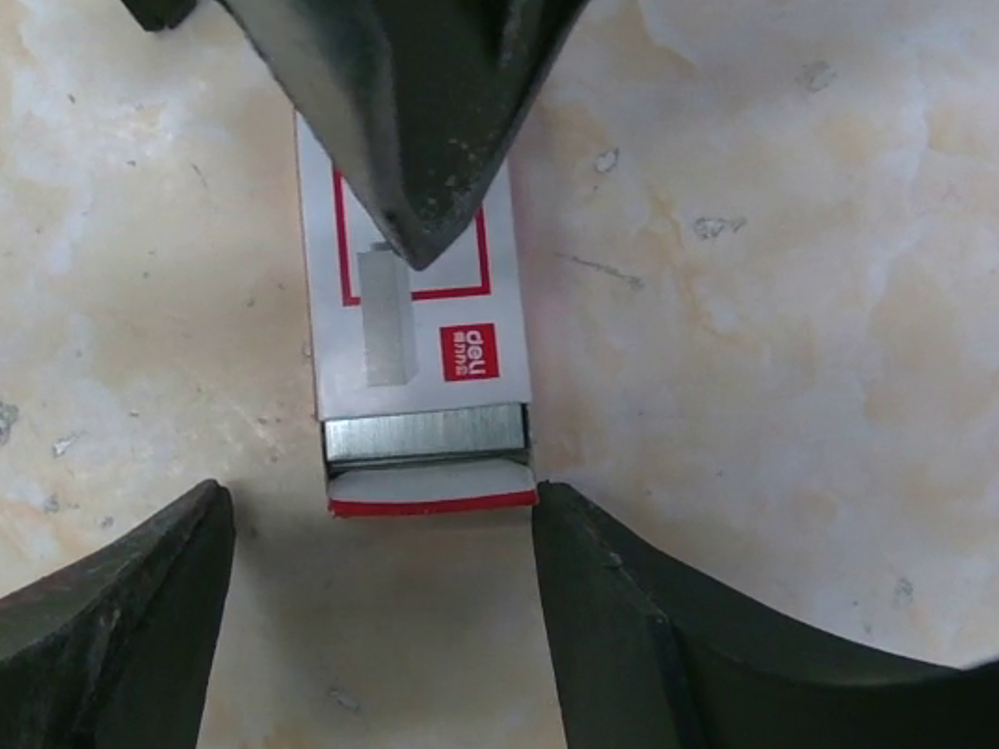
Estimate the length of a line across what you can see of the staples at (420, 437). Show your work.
True size ~ 3.6 cm
Opposite edges: (325, 448), (524, 426)
Apparent size = sqrt((524 - 325)**2 + (448 - 426)**2) = 200 px
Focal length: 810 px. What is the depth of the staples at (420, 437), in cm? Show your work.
Distance = focal length * true size / apparent size = 810 * 3.6 / 200 = 14.6 cm
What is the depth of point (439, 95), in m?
0.09
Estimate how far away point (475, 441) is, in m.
0.15
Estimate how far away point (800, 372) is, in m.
0.16
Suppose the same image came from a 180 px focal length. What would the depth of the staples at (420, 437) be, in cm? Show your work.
Distance = focal length * true size / apparent size = 180 * 3.6 / 200 = 3.2 cm
